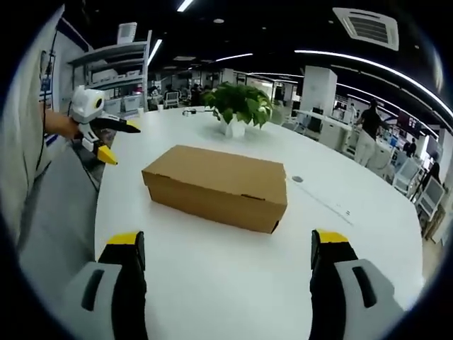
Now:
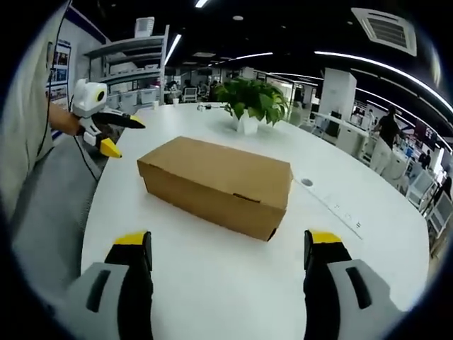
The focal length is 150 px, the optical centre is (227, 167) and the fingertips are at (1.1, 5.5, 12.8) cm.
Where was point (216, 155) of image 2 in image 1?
[216, 161]
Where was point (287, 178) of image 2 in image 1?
[283, 178]
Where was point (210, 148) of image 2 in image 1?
[209, 155]
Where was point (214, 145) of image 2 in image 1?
[211, 151]
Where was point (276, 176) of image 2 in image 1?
[272, 176]
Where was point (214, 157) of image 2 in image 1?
[215, 163]
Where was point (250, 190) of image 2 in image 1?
[253, 190]
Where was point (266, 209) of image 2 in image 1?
[269, 206]
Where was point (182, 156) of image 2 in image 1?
[183, 164]
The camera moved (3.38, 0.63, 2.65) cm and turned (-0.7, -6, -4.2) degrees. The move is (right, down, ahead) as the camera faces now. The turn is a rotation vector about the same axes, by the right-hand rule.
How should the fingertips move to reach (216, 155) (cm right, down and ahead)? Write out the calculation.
In image 1: (216, 161)
Lens distortion: small
With the camera's turn undone = (216, 161) rotated by (0.7, 6, 4.2) degrees = (232, 159)
Disparity in x = 232 - 216 = 16 px
Pixels from centre = 232 - 227 = 5 px
Depth = (focal length × move right - pixels from centre × move ahead) / disparity = (150 × 3.38 - 5 × 2.65) / 16 = (507 - 13.25) / 16 = 493.75 / 16 = 30.9 cm
Right of the camera = (x - centre x) × depth / focal length = (216 - 227) × 30.9 / 150 = -2.3 cm
Down from the camera = (y - centre y) × depth / focal length = (155 - 167) × 30.9 / 150 = -2.5 cm
Offset = (right, down, depth) - fingertips = (-2.3, -2.5, 30.9) - (1.1, 5.5, 12.8) = (-3.4, -8.0, 18.1) cm
Is that point where the fingertips would close? no
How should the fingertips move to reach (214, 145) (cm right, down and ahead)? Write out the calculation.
In image 1: (211, 151)
Lens distortion: small
With the camera's turn undone = (211, 151) rotated by (0.7, 6, 4.2) degrees = (228, 149)
Disparity in x = 228 - 214 = 14 px
Pixels from centre = 228 - 227 = 1 px
Depth = (focal length × move right - pixels from centre × move ahead) / disparity = (150 × 3.38 - 1 × 2.65) / 14 = (507 - 2.65) / 14 = 504.35 / 14 = 36.0 cm
Right of the camera = (x - centre x) × depth / focal length = (214 - 227) × 36.0 / 150 = -3.1 cm
Down from the camera = (y - centre y) × depth / focal length = (145 - 167) × 36.0 / 150 = -5.3 cm
Offset = (right, down, depth) - fingertips = (-3.1, -5.3, 36.0) - (1.1, 5.5, 12.8) = (-4.2, -10.8, 23.2) cm
Is that point where the fingertips would close? no
